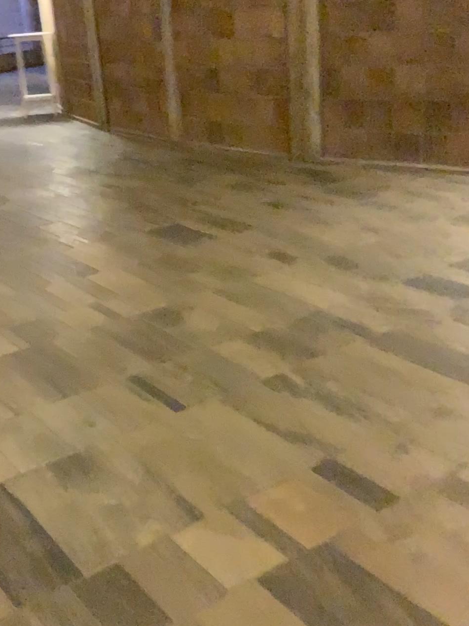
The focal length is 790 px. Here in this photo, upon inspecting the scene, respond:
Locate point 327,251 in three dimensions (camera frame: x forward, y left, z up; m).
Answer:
(4.60, -0.54, 0.36)

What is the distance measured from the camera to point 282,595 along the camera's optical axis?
1982 mm

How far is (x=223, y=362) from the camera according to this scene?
331 centimetres

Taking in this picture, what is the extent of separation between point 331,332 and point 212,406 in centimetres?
82

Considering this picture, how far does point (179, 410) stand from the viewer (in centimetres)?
295

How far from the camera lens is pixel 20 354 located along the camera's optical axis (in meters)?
3.51

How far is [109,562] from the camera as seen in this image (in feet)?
7.04

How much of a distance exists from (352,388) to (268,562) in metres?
1.07

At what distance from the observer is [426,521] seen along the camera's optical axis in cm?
224

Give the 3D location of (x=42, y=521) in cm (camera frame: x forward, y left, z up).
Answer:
(233, 58, -63)

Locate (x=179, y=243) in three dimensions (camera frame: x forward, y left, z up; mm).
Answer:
(4897, 345, 431)

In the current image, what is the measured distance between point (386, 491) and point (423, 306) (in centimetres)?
156

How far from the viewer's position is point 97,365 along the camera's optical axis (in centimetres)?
335

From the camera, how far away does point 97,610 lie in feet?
6.47

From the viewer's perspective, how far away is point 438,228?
4.89 m
